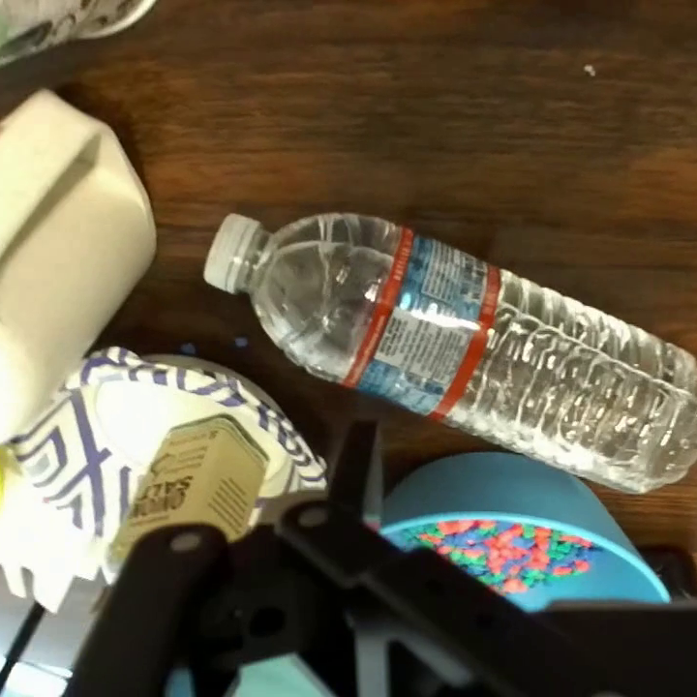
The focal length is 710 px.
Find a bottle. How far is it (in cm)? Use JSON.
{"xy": [446, 335], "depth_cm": 22.2}
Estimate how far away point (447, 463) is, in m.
0.356
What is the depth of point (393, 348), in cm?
22.2
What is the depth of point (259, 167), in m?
0.276
